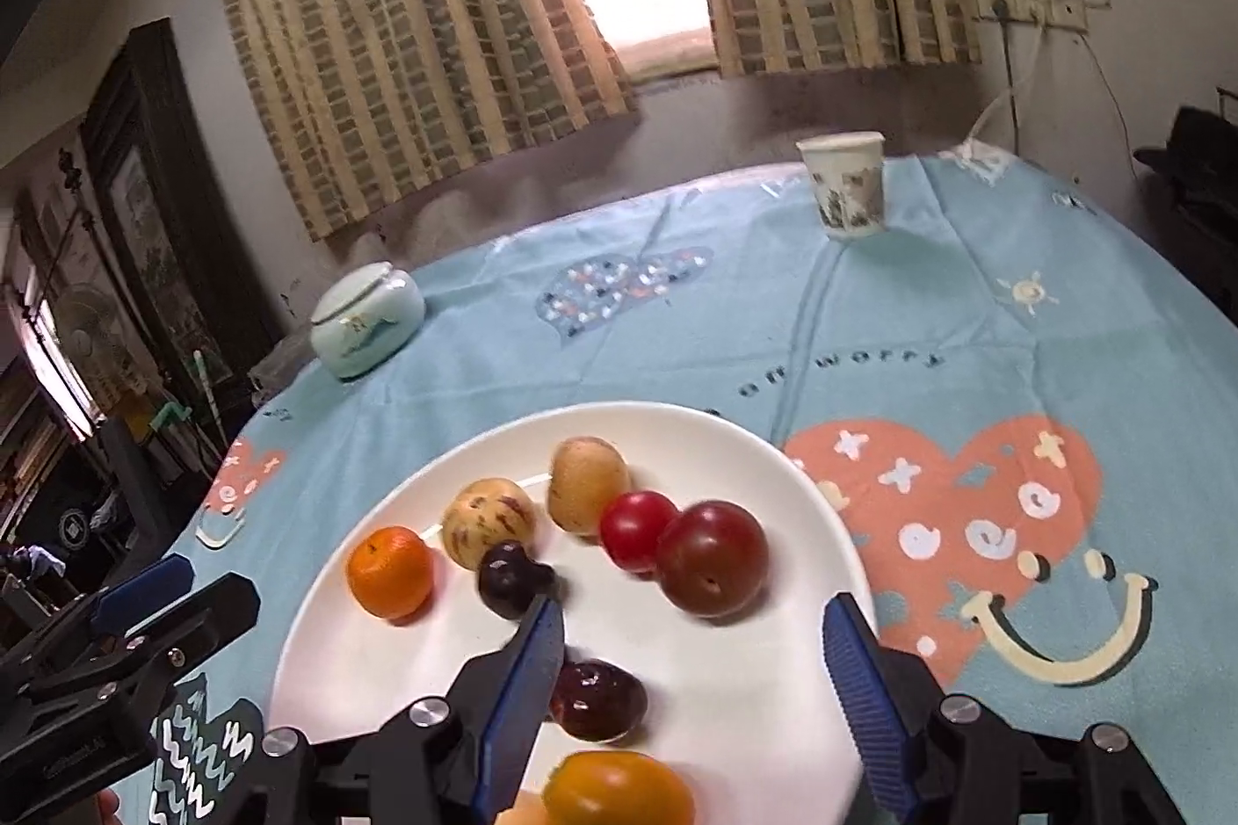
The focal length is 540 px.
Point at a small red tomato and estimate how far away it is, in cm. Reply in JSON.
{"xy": [637, 518], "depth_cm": 20.4}
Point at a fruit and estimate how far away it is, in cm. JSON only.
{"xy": [617, 808], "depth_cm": 12.0}
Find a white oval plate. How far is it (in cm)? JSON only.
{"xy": [744, 713], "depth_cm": 16.5}
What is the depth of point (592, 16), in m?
0.734
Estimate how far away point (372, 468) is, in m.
0.346
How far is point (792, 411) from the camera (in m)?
0.272
